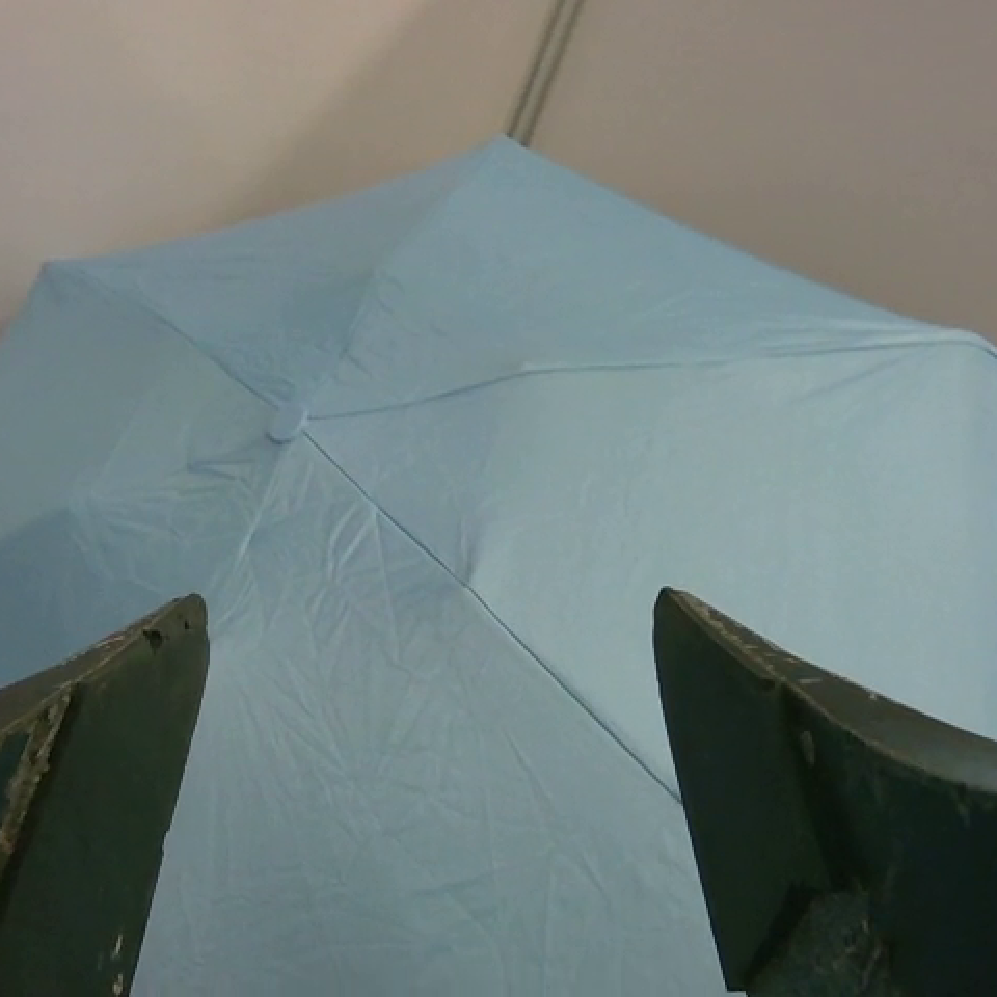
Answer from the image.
**How far past the fingertips, in the pointing direction, is the umbrella at x=433, y=416?
a. 9.6 centimeters b. 5.0 centimeters c. 18.3 centimeters d. 2.6 centimeters**
c.

